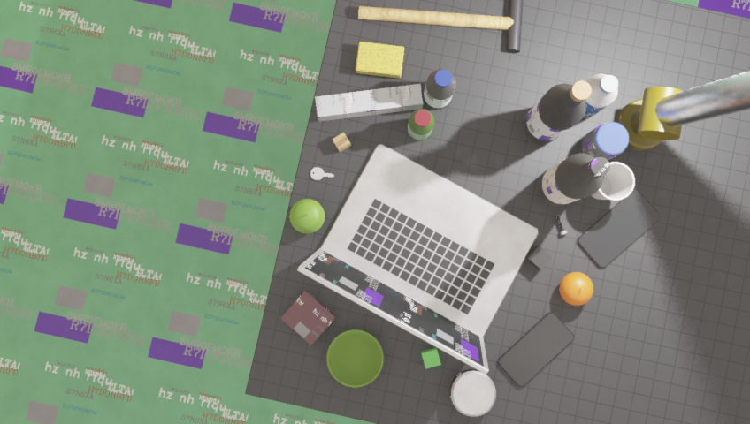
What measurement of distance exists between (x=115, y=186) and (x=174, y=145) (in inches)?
8.24

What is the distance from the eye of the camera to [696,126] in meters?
1.558

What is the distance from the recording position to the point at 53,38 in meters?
2.347

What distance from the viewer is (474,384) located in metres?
1.488

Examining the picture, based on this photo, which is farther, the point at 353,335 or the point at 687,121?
the point at 353,335

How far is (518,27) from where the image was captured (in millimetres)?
1548

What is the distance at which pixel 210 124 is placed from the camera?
91.65 inches

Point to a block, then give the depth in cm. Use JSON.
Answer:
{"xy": [539, 257], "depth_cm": 150.8}

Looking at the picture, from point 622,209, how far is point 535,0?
1.465 ft

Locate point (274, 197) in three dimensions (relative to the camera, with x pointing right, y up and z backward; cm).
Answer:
(-29.2, 4.2, -231.2)

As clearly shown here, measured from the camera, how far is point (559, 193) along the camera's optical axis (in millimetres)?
1411

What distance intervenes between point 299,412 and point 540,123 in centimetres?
122.8

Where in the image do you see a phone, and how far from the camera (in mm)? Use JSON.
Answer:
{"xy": [535, 349], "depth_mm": 1519}

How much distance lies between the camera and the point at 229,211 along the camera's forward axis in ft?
7.576

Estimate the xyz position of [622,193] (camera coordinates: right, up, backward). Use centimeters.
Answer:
(45.8, 3.4, -147.4)

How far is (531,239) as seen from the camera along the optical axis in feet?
5.021

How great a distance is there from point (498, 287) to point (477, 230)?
11.5 centimetres

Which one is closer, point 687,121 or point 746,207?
point 687,121

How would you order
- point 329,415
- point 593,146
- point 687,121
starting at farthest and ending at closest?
point 329,415, point 593,146, point 687,121
